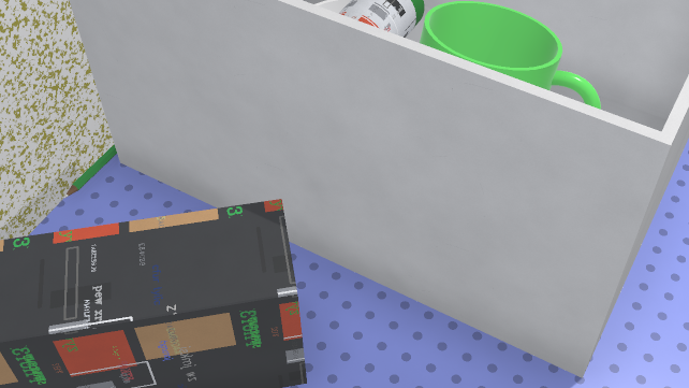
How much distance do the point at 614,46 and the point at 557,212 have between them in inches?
10.67

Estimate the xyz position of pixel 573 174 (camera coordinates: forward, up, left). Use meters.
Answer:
(0.444, 0.010, -0.116)

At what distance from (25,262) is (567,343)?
1.070 feet

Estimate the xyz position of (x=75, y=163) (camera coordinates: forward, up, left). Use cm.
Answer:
(107.0, 3.6, 32.0)

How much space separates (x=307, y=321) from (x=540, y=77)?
0.730 feet

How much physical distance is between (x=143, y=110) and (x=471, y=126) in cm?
26.4

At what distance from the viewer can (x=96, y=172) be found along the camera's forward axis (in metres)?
0.684

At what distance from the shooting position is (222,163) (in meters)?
0.616

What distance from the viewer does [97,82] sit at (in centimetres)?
62.8

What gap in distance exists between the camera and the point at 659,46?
2.186 feet

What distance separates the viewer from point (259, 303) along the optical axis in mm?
491

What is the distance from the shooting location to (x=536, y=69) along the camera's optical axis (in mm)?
537

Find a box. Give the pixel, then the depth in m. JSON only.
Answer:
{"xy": [137, 315], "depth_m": 0.483}

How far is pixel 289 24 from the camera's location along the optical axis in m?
0.479

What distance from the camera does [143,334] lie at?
0.493 meters
